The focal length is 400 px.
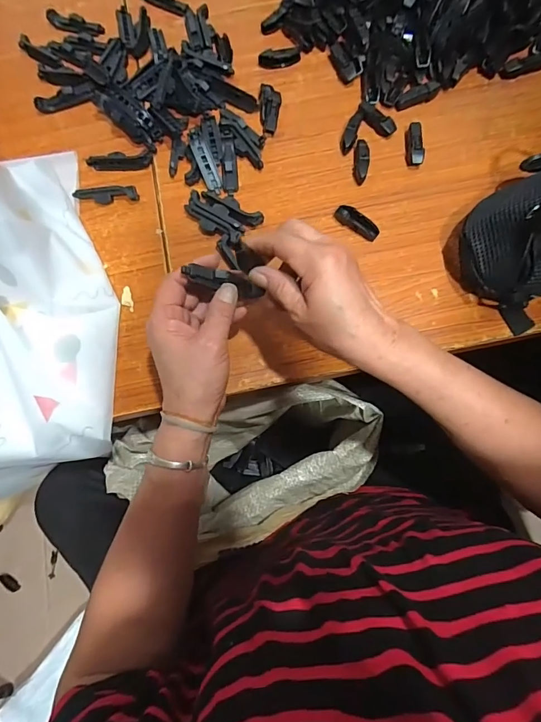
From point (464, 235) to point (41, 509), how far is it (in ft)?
2.08

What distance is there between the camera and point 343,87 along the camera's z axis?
492 mm

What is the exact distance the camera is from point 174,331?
1.069 ft

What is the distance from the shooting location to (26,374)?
410 mm

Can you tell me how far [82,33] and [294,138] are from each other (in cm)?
31.4

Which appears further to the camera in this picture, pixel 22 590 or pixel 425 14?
pixel 22 590

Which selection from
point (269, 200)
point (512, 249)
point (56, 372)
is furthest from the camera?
point (269, 200)

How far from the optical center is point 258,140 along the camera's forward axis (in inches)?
18.14

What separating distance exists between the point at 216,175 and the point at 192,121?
0.08 meters

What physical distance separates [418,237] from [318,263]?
0.21 meters

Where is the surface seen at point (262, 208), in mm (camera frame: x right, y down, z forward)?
(-9, -175, 459)

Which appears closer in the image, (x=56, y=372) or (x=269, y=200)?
(x=56, y=372)

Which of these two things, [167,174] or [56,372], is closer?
[56,372]

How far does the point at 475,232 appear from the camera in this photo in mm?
390

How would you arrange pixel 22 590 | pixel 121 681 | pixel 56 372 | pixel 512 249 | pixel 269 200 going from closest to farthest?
pixel 121 681 < pixel 512 249 < pixel 56 372 < pixel 269 200 < pixel 22 590

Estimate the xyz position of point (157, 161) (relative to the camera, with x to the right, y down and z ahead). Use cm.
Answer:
(-13.5, -23.8, 47.5)

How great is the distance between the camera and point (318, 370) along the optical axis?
416 millimetres

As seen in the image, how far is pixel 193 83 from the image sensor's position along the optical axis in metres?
0.48

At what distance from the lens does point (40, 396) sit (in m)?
0.39

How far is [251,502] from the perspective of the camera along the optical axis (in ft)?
1.55

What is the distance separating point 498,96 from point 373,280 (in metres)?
0.29

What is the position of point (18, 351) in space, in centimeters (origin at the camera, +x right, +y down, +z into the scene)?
(-26.4, -1.0, 41.6)

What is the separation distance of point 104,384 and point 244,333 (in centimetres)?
15.5
